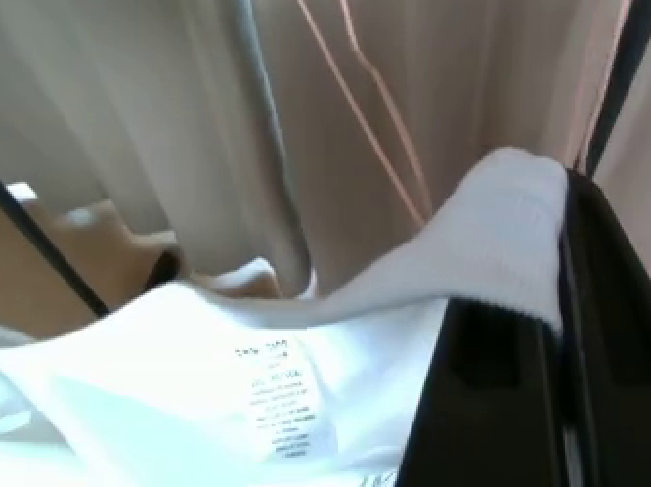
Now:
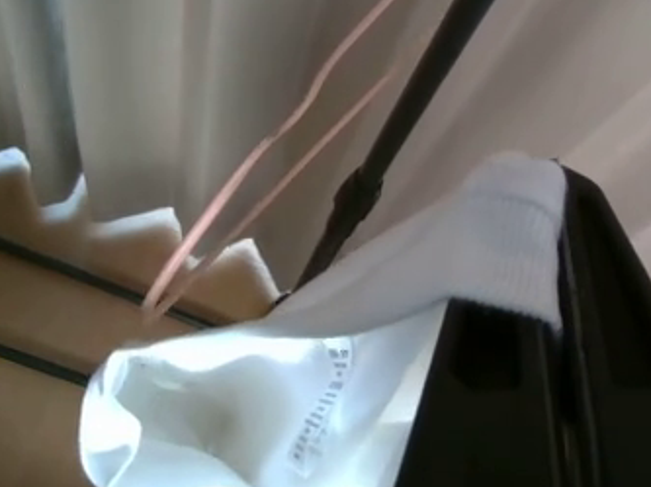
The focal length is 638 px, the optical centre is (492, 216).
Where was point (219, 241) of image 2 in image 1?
hidden
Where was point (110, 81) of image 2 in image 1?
[328, 180]
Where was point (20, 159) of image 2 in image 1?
[265, 266]
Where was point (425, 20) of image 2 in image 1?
[584, 55]
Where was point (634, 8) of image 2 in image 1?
out of view
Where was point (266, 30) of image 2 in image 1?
[446, 103]
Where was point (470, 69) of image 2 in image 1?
[632, 90]
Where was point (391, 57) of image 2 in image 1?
[560, 97]
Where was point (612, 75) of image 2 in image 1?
out of view
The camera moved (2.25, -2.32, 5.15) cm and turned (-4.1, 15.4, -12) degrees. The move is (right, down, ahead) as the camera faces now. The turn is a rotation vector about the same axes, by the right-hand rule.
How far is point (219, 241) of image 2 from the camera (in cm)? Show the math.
In image 1: hidden, so can't triangulate
Estimated depth: about 120.1 cm
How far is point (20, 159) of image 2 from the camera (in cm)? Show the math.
In image 1: (265, 266)
Lens distortion: too large to triangulate
Estimated depth: about 118.9 cm
